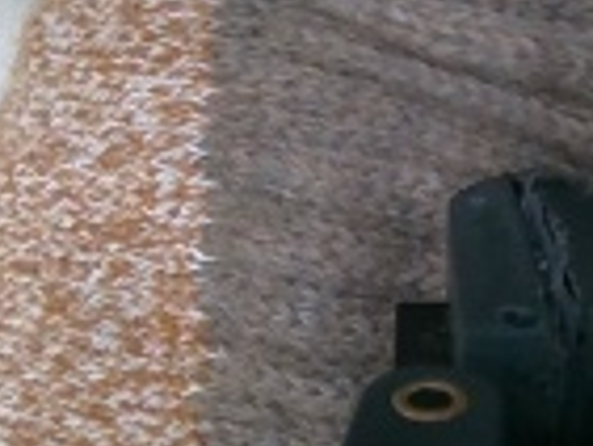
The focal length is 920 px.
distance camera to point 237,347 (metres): 0.09
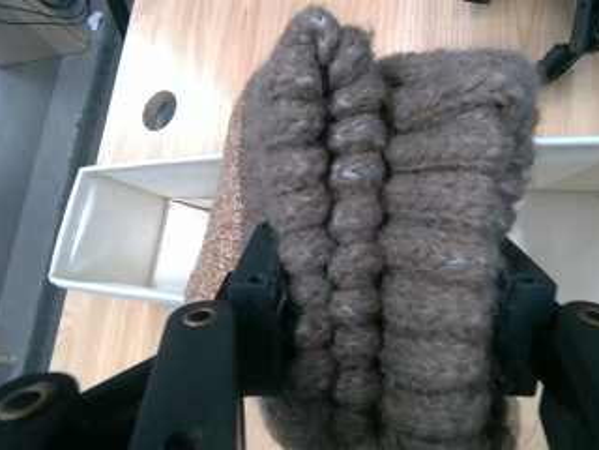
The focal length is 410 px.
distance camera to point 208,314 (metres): 0.07
